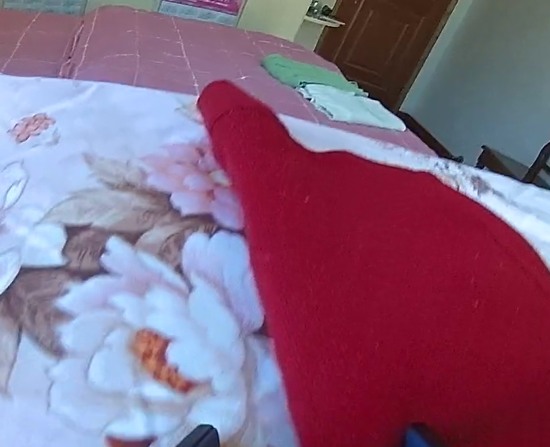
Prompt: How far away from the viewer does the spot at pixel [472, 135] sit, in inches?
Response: 114

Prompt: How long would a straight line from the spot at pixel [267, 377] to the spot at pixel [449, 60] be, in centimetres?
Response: 337

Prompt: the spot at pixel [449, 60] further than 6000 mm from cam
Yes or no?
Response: no

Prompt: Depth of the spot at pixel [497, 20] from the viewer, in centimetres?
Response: 272

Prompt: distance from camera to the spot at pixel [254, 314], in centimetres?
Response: 20

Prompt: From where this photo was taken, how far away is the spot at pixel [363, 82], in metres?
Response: 3.15

